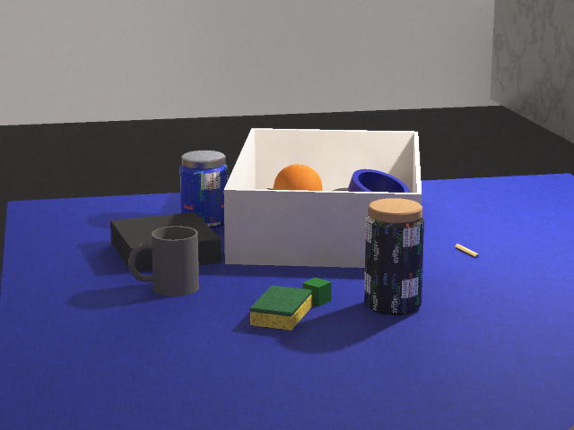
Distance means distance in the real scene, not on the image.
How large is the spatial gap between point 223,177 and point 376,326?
509 millimetres

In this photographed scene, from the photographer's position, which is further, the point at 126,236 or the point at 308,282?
the point at 126,236

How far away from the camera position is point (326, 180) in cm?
240.5

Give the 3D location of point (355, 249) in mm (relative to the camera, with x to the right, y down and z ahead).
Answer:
(105, 53, 2025)

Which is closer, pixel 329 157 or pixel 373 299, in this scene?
pixel 373 299

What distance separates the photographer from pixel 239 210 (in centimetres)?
202.1

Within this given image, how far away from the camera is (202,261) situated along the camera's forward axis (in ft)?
6.702

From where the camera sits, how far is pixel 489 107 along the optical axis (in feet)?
22.853

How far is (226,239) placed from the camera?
80.19 inches

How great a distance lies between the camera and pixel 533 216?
7.499 ft

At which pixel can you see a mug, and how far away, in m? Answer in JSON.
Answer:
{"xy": [170, 261], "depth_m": 1.898}

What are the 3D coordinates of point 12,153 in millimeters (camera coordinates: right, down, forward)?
(-1257, -281, 6039)

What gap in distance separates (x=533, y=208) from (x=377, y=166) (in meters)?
0.288

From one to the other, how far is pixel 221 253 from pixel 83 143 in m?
4.269

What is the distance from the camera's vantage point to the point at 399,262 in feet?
5.951

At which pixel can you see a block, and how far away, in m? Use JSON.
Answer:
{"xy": [318, 290], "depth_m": 1.867}

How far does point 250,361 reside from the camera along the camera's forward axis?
1692mm

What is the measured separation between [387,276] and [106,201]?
28.67 inches

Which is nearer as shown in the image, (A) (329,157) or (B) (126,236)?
(B) (126,236)
